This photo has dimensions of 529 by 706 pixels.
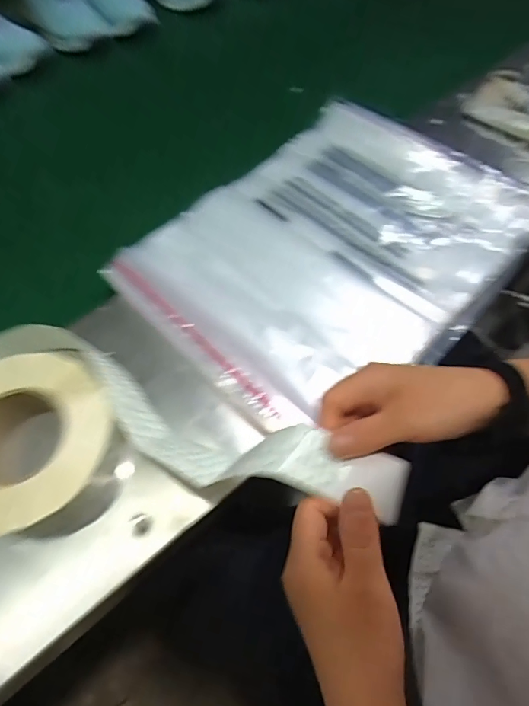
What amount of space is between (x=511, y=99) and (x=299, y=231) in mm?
385

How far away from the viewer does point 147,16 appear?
0.782 metres

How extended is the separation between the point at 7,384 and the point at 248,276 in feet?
0.797

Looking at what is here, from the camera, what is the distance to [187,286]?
0.450 metres

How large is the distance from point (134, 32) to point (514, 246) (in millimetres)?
767

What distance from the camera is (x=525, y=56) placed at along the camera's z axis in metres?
0.661

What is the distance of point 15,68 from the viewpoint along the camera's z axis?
2.310ft

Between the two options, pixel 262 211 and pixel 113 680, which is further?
pixel 113 680

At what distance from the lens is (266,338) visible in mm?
421

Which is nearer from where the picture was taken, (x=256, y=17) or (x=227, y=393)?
(x=227, y=393)

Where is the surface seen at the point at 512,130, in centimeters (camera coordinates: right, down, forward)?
(32.8, -29.3, 57.0)

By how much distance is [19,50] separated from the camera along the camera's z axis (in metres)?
0.697

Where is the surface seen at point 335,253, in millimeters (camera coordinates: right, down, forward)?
(78, -108, 472)

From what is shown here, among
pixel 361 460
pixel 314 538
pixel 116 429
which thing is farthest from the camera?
pixel 116 429

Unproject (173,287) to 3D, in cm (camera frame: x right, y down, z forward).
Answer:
(-9.6, -6.8, 45.1)

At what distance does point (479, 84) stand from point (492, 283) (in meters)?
0.363

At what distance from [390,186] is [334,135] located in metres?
0.117

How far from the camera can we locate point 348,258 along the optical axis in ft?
1.538

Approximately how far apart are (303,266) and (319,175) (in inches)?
6.27

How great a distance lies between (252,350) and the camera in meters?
0.414

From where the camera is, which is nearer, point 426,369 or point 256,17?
point 426,369

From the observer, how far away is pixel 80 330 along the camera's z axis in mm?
448

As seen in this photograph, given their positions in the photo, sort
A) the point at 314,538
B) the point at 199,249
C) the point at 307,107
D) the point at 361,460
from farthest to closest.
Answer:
the point at 307,107 → the point at 199,249 → the point at 361,460 → the point at 314,538
